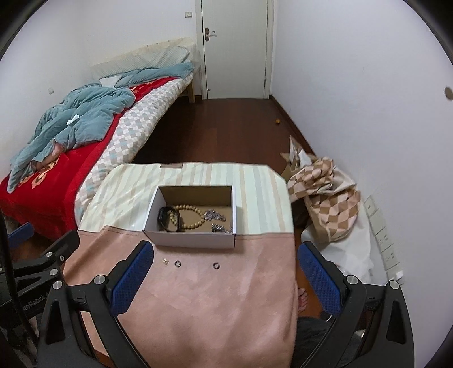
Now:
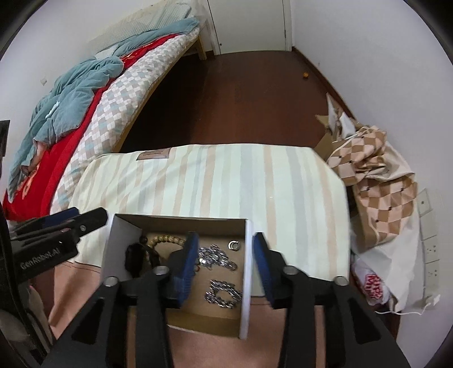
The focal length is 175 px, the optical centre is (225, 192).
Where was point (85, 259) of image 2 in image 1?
[116, 224]
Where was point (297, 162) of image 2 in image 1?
[258, 172]
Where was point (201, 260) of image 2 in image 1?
[205, 217]
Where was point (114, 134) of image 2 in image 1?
[131, 151]
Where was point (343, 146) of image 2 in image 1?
[299, 173]
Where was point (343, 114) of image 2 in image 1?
[301, 150]
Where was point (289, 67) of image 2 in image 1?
[265, 114]
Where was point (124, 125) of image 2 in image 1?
[138, 147]
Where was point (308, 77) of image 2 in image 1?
[280, 123]
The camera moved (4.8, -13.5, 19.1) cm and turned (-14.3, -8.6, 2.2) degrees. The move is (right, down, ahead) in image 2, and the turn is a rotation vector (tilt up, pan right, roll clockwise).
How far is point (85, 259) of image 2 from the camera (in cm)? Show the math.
Same point in image 1: (116, 224)
Lens distortion: too large to triangulate
Depth: about 23.1 cm
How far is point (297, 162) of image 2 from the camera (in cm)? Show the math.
Same point in image 1: (258, 172)
Lens distortion: too large to triangulate
Depth: about 25.8 cm
